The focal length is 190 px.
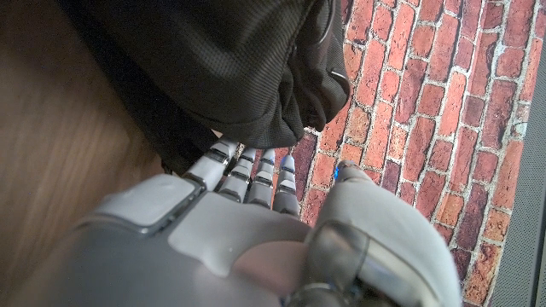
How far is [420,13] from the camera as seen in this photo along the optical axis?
56.7cm

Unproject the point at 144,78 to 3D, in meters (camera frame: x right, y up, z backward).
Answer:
(-0.094, 0.053, -0.134)

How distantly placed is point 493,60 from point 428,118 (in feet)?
0.840

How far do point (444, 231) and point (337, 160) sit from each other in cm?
39.1

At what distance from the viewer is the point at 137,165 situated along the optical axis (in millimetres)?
180

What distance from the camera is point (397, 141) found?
1.856 ft

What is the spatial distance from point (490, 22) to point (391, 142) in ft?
1.510

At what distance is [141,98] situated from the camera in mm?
138

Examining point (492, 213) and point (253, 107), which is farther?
point (492, 213)

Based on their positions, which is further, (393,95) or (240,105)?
(393,95)

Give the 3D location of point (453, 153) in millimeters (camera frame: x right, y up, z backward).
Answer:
(528, 18, -566)

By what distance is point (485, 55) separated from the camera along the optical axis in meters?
0.574

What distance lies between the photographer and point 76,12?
0.317ft

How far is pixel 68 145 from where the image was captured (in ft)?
0.369

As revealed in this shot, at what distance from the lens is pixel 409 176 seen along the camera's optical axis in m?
0.573

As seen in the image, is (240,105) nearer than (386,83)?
Yes

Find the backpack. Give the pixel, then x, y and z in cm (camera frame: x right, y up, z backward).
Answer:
[213, 69], at (-2.9, 3.8, -8.6)

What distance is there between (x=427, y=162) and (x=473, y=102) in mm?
215
